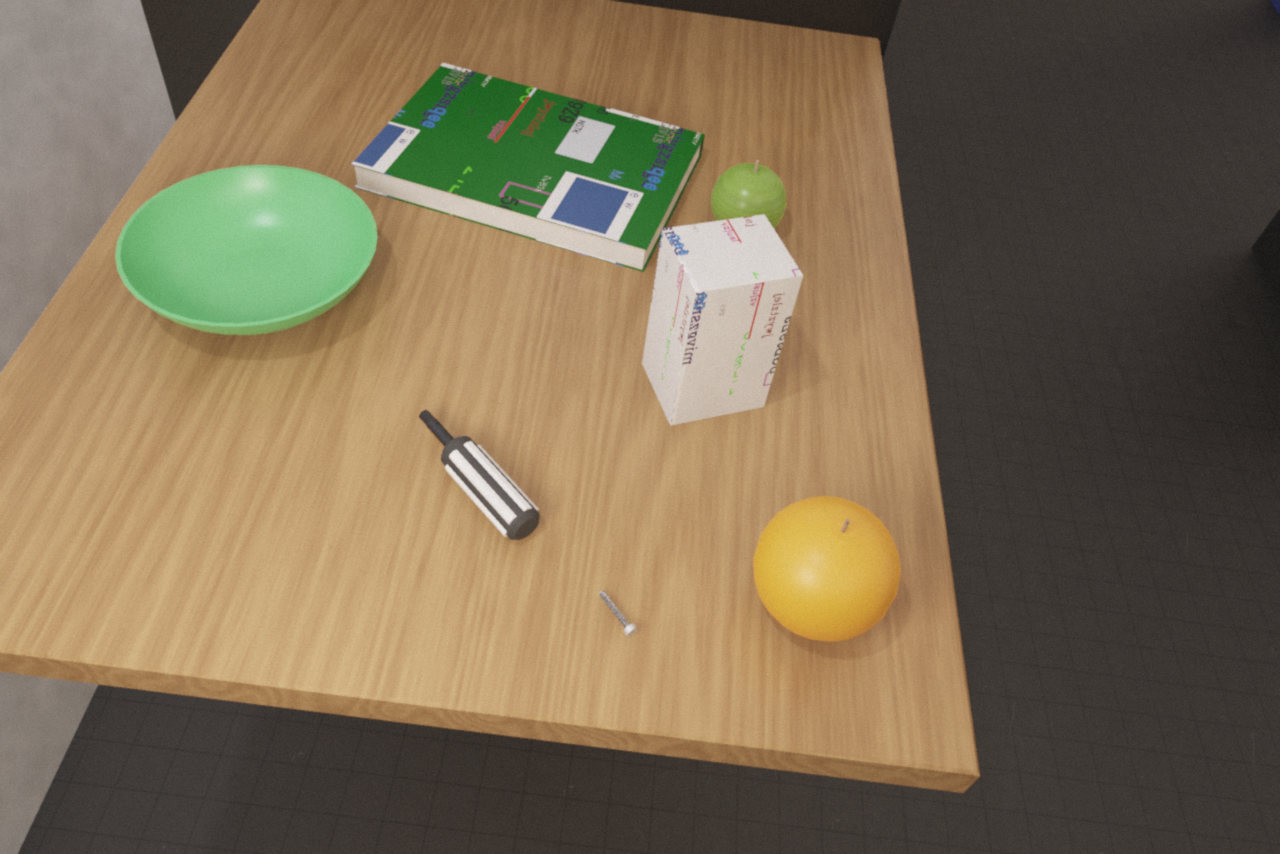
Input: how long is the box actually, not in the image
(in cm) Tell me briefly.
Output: Physically, the box is about 13.6 centimeters in length.
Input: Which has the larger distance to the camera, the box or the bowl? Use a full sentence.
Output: Depth comparison of the box and the bowl: the farther is the bowl.
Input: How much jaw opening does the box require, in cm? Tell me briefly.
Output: In reality, the box is 9.1 centimeters wide.
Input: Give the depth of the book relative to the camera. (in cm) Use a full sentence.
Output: The distance between the camera and the book comes out to 80.9 centimeters.
